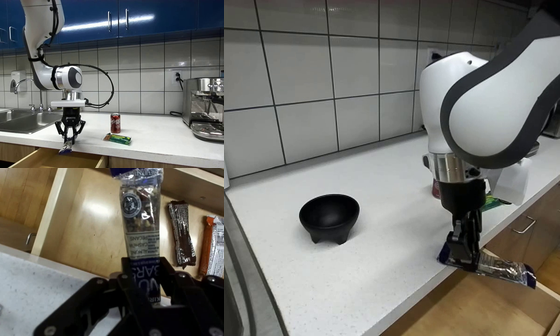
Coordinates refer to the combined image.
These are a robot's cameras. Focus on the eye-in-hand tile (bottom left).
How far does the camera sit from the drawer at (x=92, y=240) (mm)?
Approx. 333 mm.
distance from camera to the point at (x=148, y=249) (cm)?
Approx. 14.8 cm.
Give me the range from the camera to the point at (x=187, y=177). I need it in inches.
Approx. 9.9 in.
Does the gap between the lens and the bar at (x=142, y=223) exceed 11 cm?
Yes.
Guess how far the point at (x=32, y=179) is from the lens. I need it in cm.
Approx. 99.4 cm.
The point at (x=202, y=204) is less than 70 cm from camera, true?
Yes.
